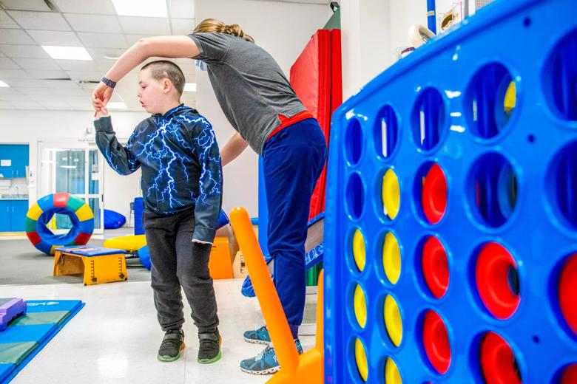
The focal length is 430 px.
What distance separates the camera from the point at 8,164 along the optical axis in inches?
345

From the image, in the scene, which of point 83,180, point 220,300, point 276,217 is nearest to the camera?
point 276,217

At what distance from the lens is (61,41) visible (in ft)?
16.6

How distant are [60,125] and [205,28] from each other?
849 centimetres

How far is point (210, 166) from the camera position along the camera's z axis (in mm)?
1360

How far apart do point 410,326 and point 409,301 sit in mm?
22

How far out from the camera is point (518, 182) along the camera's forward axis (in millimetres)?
268

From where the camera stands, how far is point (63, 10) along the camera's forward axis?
13.9 feet

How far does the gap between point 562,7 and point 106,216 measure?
9.99 metres

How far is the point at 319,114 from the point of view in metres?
2.93

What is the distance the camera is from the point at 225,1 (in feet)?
12.7

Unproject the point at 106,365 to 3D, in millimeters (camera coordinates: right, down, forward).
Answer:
(-565, 542, 1350)

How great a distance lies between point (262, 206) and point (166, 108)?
165 centimetres

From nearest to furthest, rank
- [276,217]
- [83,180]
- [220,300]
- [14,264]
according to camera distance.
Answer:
[276,217]
[220,300]
[14,264]
[83,180]

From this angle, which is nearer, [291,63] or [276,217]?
[276,217]

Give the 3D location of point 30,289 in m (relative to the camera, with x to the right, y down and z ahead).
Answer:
(-1.58, 0.60, 2.66)

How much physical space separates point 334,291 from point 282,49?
3734mm

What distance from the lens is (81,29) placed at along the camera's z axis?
15.5 feet

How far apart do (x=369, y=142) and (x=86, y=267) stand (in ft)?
9.27

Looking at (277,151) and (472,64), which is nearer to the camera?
(472,64)

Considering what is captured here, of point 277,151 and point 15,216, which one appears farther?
point 15,216

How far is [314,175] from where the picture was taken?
129 cm

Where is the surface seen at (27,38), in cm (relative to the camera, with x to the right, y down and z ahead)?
(-295, -174, 491)
